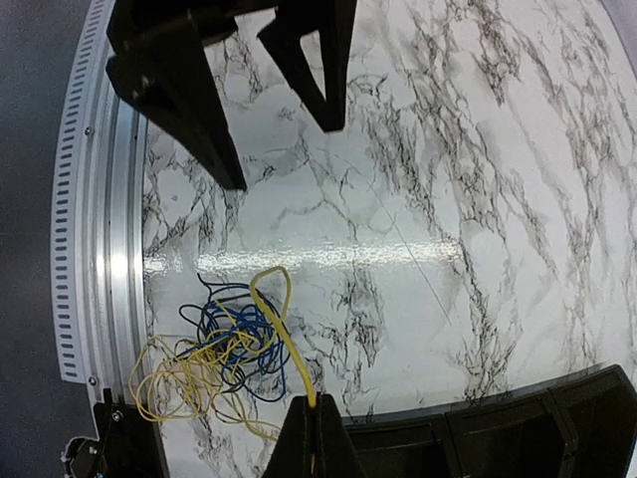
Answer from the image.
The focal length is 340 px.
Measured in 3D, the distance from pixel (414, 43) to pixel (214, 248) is 12.1 inches.
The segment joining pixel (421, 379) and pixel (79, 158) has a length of 16.9 inches.
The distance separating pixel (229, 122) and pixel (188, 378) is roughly 9.9 inches.
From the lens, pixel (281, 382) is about 11.7 inches away.
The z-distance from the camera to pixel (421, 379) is 11.7 inches.
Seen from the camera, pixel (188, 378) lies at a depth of 11.6 inches.
